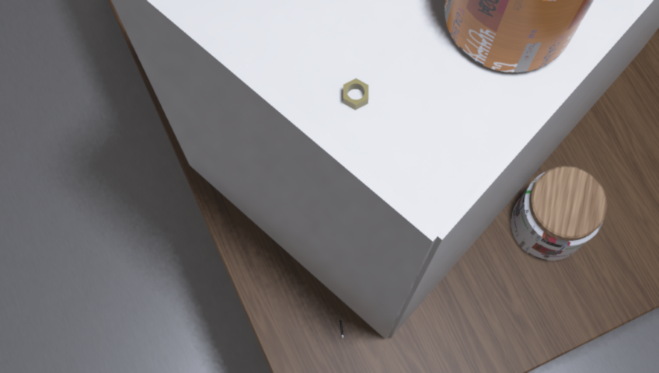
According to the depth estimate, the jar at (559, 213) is 85.8 cm from the camera.
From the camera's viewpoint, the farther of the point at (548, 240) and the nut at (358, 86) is the point at (548, 240).
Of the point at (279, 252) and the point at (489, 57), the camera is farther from the point at (279, 252).
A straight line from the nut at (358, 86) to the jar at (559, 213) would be 40.8 cm long.
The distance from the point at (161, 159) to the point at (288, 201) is 95.9 cm.
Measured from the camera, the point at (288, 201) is 72.0 cm away.
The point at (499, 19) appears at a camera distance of 47.5 cm.
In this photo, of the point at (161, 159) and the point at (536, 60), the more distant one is the point at (161, 159).
